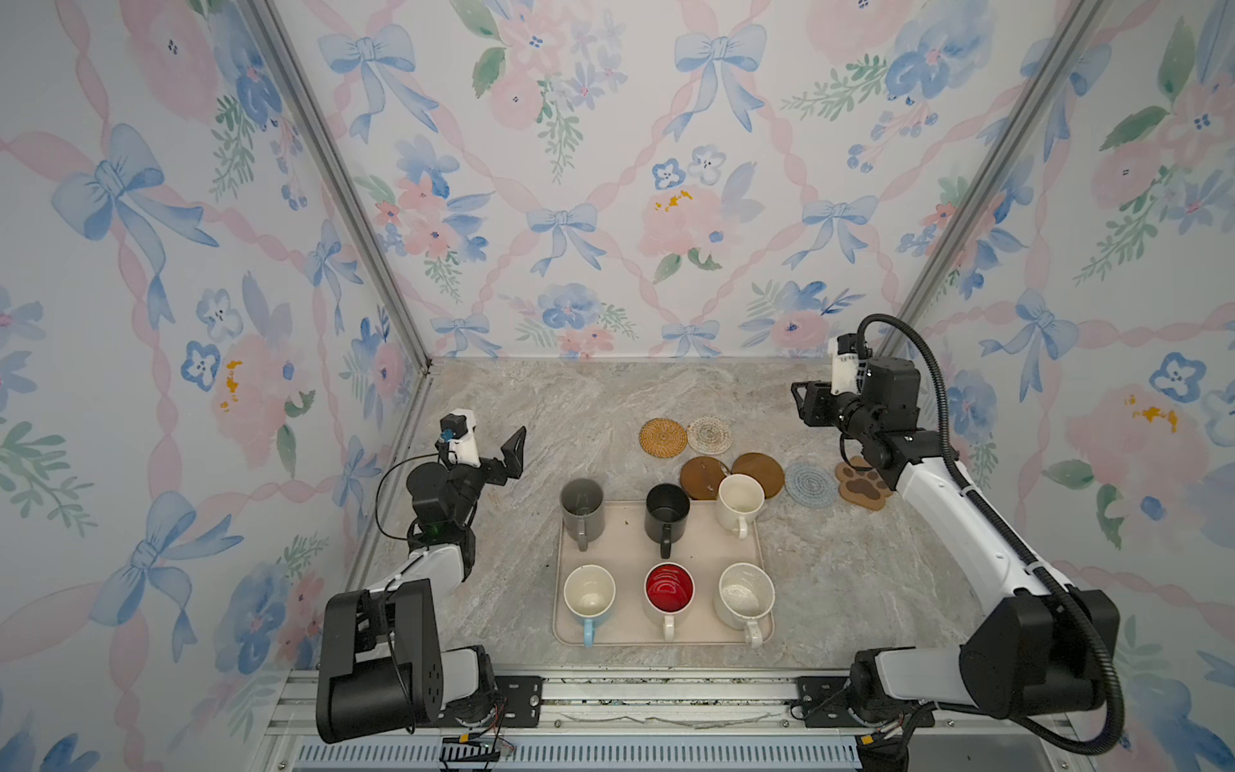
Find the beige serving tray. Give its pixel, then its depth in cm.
(707, 548), 92.5 cm
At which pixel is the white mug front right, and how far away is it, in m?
(745, 592), 0.852 m
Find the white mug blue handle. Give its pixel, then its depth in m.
(589, 592), 0.847 m
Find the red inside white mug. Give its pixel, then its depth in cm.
(669, 587), 85.3 cm
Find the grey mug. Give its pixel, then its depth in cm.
(582, 499), 87.8 cm
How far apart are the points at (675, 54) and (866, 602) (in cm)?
98.2
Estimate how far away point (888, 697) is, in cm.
63.4
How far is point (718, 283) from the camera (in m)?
1.096
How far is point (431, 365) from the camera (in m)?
1.251
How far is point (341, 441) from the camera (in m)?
0.922
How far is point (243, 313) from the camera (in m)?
0.667
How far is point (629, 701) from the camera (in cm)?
77.0
